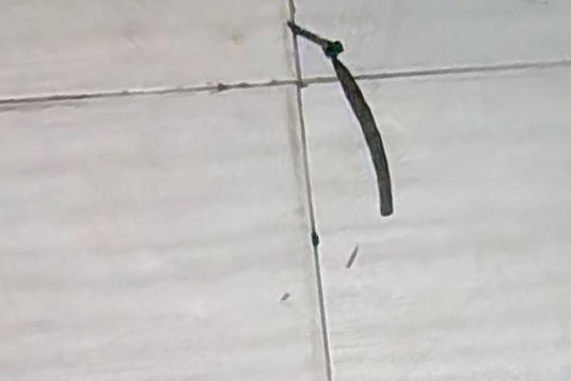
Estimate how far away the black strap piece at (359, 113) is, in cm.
62.2
